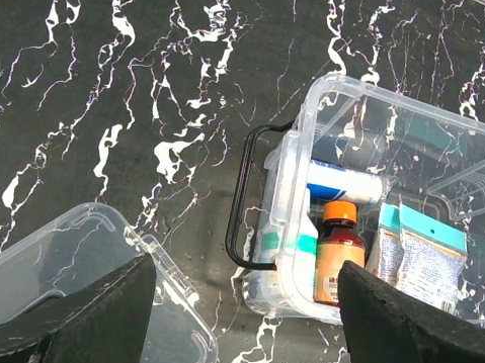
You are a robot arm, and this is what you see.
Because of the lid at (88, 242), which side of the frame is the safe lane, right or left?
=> Right
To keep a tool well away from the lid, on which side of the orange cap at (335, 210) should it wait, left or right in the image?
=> Right
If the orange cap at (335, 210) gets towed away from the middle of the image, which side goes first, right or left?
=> Right
